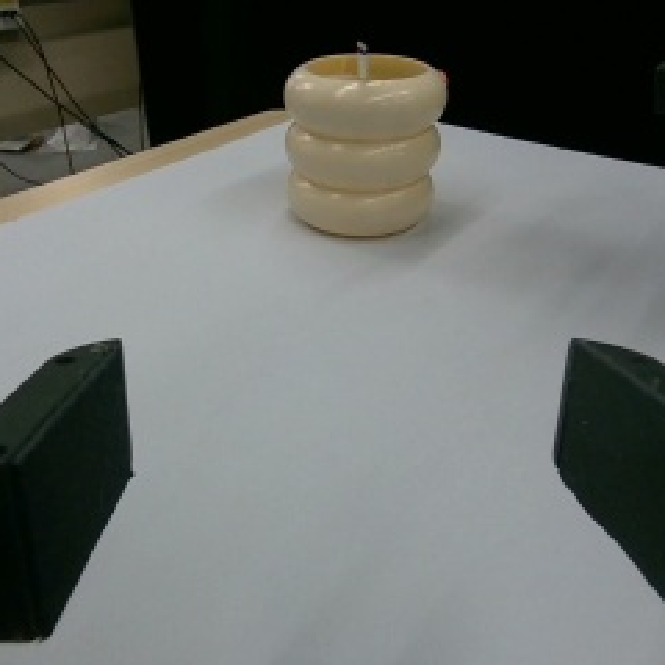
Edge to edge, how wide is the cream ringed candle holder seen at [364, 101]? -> approx. 9.8 centimetres
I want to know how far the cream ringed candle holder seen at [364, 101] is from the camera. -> approx. 34.8 centimetres
